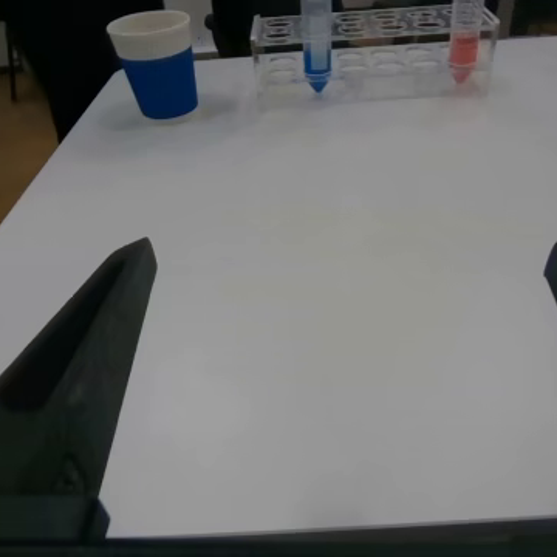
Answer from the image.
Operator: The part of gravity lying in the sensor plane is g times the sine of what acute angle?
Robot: 48°
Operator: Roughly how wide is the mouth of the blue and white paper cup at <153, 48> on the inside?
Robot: 2.5 inches
